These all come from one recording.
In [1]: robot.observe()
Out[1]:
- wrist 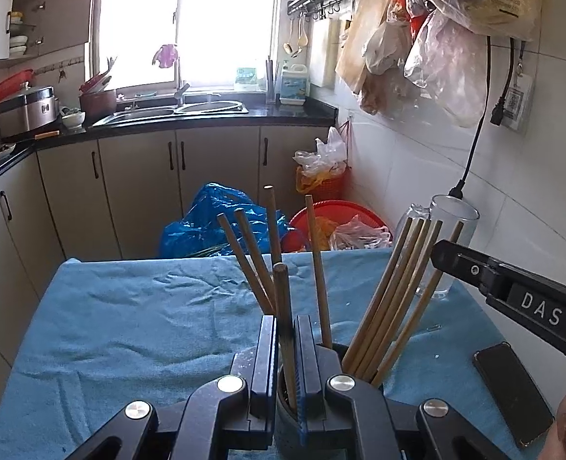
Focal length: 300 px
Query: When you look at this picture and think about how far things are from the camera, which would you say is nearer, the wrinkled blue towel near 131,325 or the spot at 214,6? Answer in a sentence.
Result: It looks like the wrinkled blue towel near 131,325 is nearer.
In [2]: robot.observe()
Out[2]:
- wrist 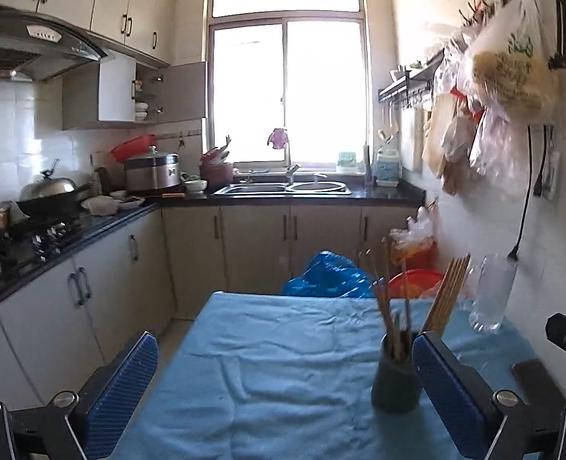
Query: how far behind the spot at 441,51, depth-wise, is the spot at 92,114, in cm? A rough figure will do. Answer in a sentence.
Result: My estimate is 45 centimetres.
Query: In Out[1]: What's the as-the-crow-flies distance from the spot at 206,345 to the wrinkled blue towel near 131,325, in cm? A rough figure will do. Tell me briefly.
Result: approx 11 centimetres
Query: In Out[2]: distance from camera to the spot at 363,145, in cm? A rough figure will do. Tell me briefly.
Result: About 206 centimetres from the camera.
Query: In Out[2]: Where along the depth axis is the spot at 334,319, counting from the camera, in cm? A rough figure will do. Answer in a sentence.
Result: I'd estimate 61 centimetres.
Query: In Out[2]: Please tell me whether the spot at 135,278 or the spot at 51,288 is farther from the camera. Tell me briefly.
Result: the spot at 135,278
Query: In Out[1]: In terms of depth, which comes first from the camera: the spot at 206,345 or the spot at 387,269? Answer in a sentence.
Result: That would be the spot at 387,269.
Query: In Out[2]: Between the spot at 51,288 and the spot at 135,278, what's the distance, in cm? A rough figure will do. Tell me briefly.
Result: About 59 centimetres, straight-line.
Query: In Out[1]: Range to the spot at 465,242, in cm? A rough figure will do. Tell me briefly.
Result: Around 40 centimetres.
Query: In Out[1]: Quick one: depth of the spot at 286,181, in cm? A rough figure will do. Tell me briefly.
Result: Looks like 145 centimetres.
